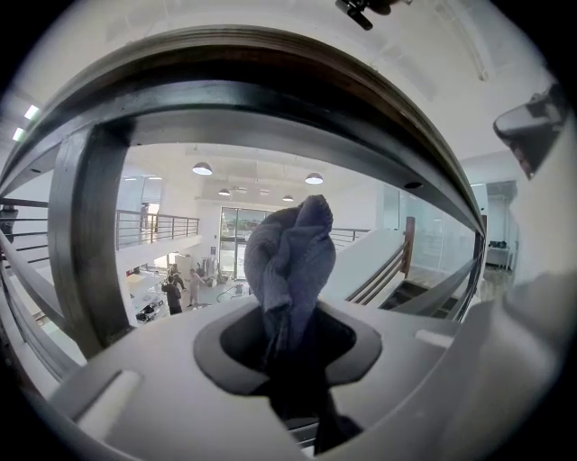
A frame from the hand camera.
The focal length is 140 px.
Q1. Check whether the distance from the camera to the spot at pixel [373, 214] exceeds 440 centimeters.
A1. No.

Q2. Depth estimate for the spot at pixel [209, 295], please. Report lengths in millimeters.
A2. Approximately 4409 millimeters.

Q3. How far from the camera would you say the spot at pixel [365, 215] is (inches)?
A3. Approximately 105.3 inches.

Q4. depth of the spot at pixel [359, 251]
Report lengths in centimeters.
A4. Approximately 148.4 centimeters.

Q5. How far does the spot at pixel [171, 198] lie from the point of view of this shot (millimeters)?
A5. Approximately 3130 millimeters.

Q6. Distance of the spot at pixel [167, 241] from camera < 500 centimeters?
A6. Yes.

